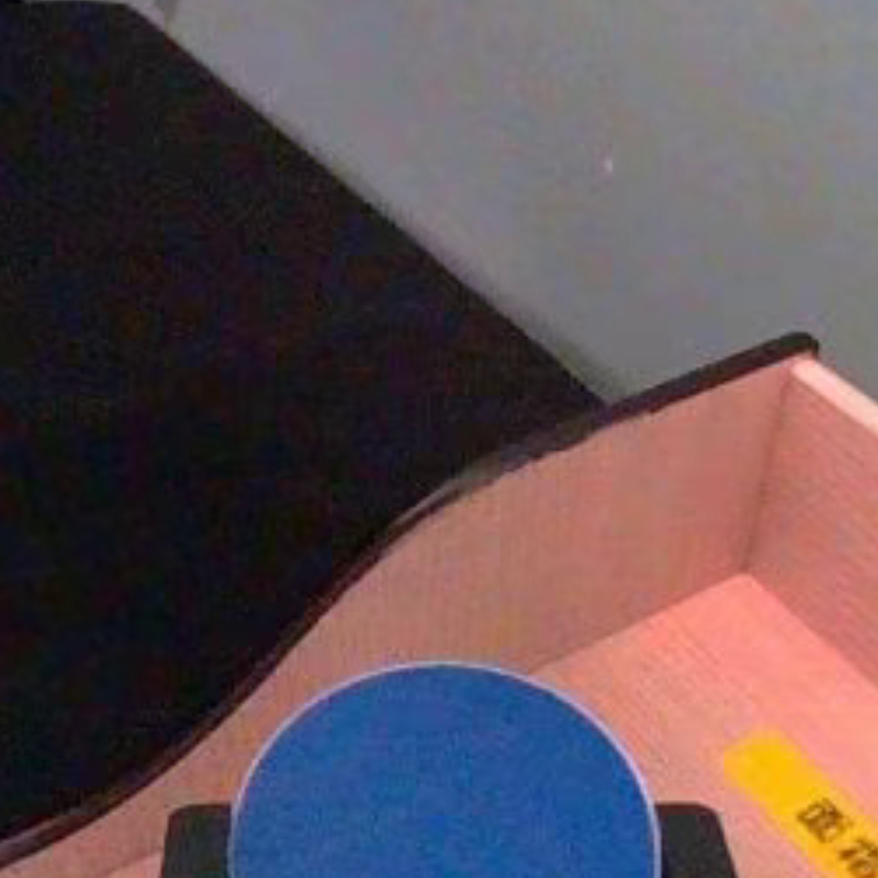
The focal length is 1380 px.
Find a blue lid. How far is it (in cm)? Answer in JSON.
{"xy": [445, 841], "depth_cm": 15.0}
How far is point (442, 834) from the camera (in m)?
0.150
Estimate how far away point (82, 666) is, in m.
0.379
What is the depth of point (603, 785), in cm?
15.3
